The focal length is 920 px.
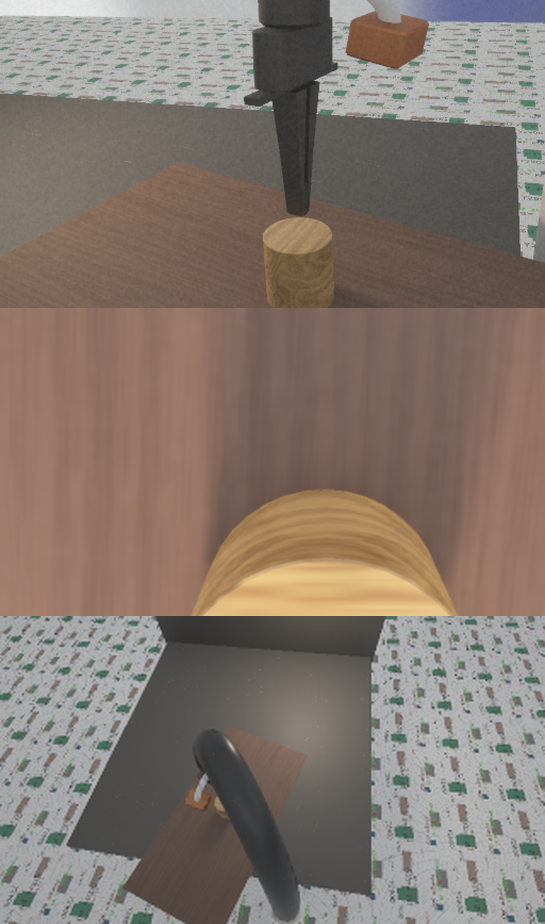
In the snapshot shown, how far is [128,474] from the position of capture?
0.219 m

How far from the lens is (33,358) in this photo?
21.6 cm

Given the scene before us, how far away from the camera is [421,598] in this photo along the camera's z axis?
0.158 meters

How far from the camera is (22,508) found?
0.222m

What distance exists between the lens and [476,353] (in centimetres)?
21.1

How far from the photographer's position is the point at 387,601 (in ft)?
0.521

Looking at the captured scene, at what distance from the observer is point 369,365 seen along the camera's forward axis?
0.212 metres

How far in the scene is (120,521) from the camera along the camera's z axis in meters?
0.221

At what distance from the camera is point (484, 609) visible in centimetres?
22.1
